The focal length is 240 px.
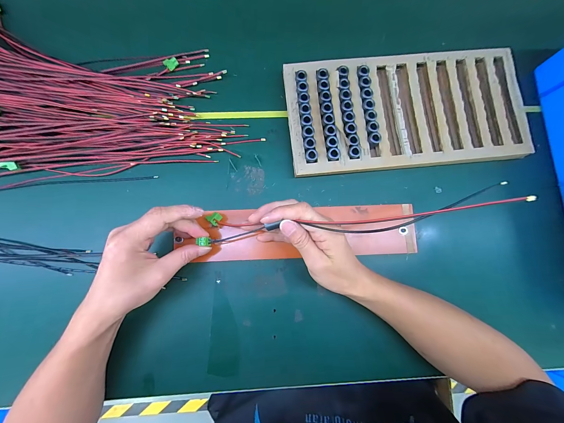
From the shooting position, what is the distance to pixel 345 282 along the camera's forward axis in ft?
0.92

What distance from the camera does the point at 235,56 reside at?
39.0 cm

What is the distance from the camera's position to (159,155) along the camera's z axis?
14.29 inches

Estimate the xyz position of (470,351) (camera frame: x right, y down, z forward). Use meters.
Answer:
(0.215, 0.160, 0.276)

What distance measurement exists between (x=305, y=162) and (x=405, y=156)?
0.15 m

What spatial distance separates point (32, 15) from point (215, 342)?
1.925 feet

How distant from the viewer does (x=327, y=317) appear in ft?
1.13

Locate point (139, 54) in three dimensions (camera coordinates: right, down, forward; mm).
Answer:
(-235, -260, 401)

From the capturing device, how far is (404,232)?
13.88 inches

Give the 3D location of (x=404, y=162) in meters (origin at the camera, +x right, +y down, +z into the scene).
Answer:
(0.179, -0.072, 0.356)

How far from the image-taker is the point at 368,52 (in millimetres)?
391

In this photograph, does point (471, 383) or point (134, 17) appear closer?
point (471, 383)

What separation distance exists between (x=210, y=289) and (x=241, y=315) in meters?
0.06

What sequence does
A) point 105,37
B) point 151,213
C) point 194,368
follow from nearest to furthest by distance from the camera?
point 151,213, point 194,368, point 105,37

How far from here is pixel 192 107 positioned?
0.37m

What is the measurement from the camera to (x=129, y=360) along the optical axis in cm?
32.3

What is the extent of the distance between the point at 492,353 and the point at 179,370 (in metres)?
0.38

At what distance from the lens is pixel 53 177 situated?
352 millimetres

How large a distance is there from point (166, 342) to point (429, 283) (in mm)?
388

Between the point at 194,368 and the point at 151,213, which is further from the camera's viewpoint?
the point at 194,368

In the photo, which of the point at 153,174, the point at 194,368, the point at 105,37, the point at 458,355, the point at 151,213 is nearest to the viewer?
the point at 151,213

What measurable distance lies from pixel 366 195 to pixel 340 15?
29.5cm
